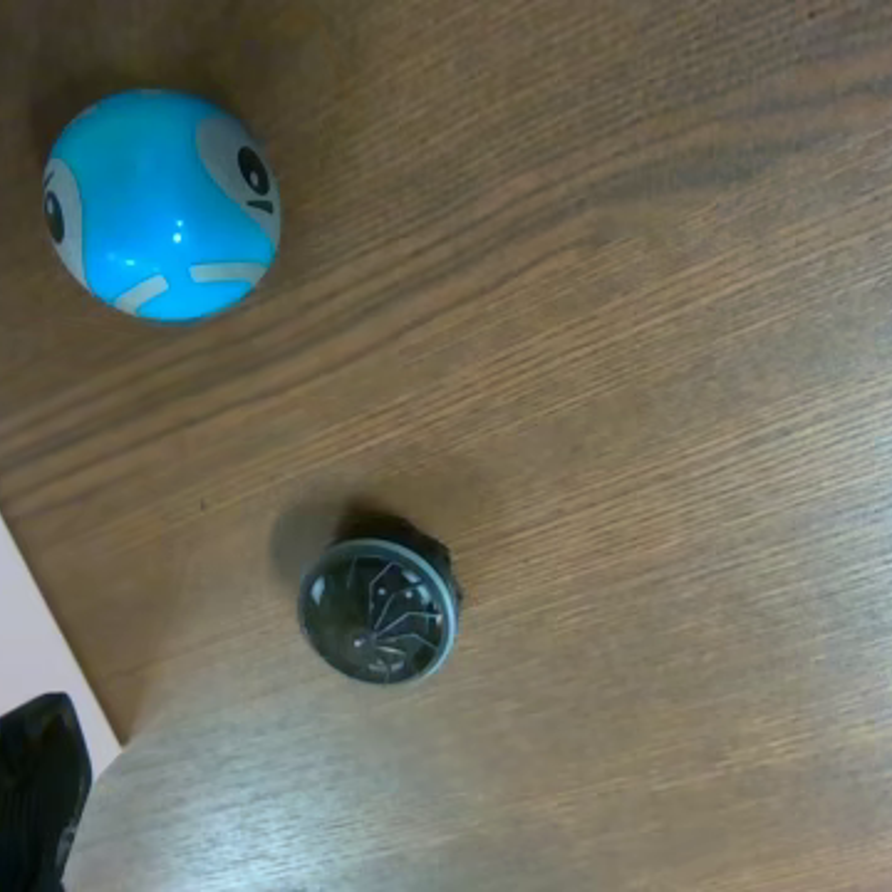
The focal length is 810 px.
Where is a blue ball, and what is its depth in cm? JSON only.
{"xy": [162, 189], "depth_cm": 19.5}
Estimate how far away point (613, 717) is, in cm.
27.9
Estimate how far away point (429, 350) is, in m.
0.253
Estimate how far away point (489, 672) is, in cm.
28.2
